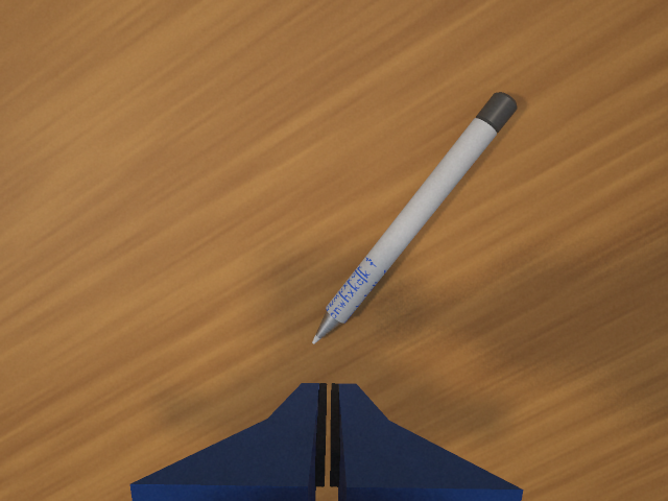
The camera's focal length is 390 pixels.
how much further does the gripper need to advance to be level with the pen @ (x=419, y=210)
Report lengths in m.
0.045 meters

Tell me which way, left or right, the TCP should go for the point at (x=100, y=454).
left

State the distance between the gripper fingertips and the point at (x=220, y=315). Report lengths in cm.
6.8 centimeters

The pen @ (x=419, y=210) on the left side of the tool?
no

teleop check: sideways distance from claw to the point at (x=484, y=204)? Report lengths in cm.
5.5 centimeters to the right

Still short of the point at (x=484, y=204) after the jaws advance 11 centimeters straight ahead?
no

